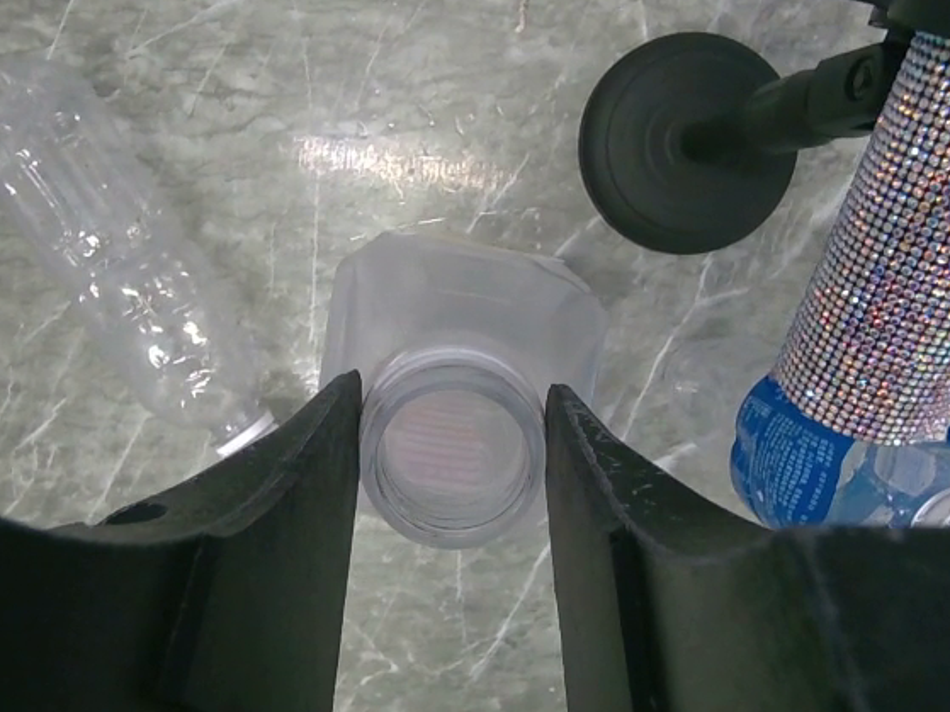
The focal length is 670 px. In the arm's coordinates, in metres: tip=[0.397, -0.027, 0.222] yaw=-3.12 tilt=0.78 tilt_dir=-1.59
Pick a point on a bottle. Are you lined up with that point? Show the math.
Bottle: at (50, 150)
Going straight down, the gripper lands at: (460, 394)
Gap right in the picture ≈ -0.216 m
Gap up in the picture ≈ 0.081 m
Picture right, in the arm's axes = (cos(yaw), sin(yaw)) = (cos(-3.12), sin(-3.12)) = (-1.000, -0.022)
Picture up, in the arm's axes = (-sin(yaw), cos(yaw)) = (0.022, -1.000)
Move = gap right × picture right + gap up × picture up = -0.216 × (-1.000, -0.022) + 0.081 × (0.022, -1.000) = (0.218, -0.076) m
Goal = tip + move = (0.397, -0.027) + (0.218, -0.076) = (0.615, -0.103) m
Distance to move = √(0.218² + (-0.076)²) = 0.231 m
Lined up (within 0.02 m)? 0.231 ≥ 0.02, so no
